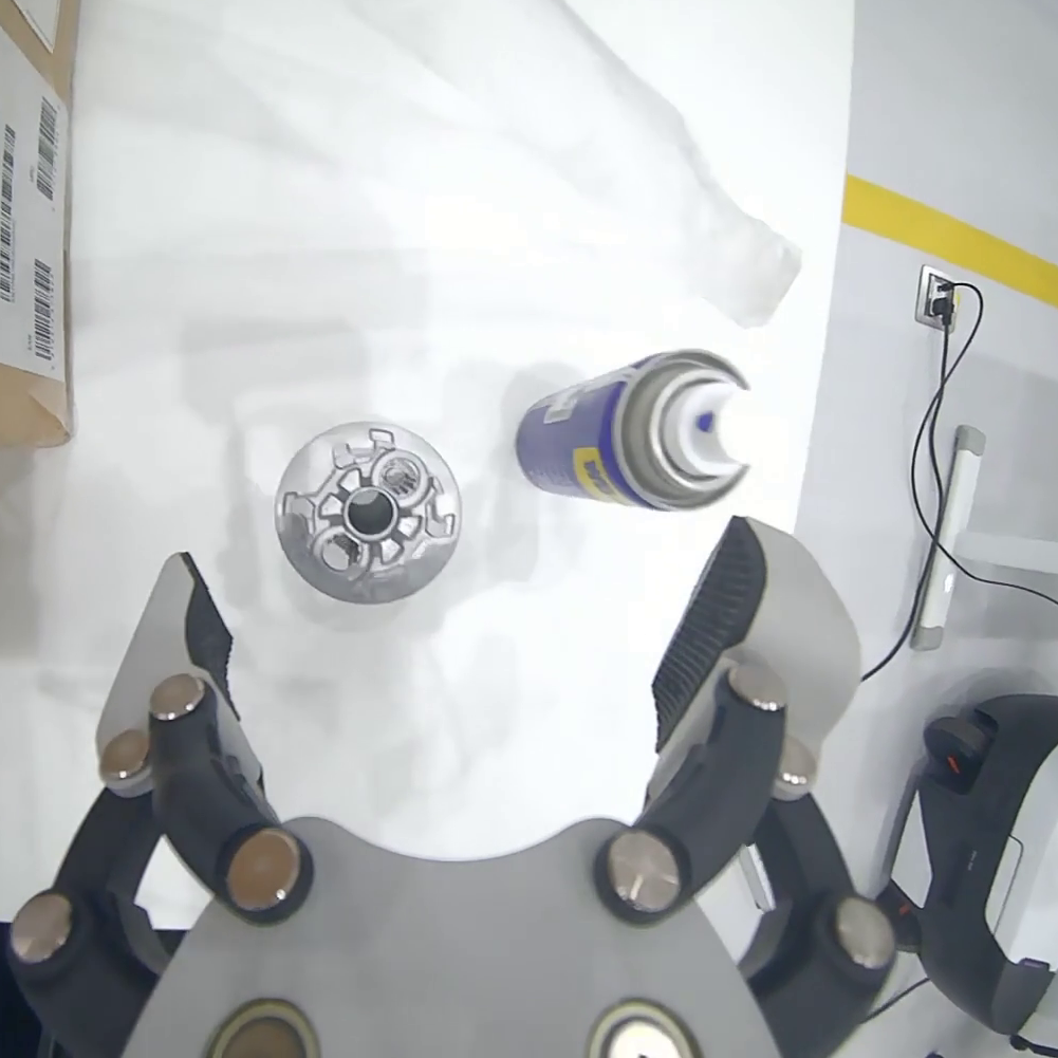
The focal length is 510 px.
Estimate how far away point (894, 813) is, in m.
1.073
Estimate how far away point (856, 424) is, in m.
0.968
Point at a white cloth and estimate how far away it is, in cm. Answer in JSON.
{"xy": [450, 206], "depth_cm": 20.5}
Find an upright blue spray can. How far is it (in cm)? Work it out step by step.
Position in the image: (635, 432)
Edge pixels: (630, 364), (632, 506)
Size in pixels = sqrt((632 - 630)**2 + (506 - 364)**2) = 142 px
Physical size ~ 3.9 cm
Distance = focal length * physical size / size in pixels = 510 * 3.9 / 142 = 14.0 cm
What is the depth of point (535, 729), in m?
0.241
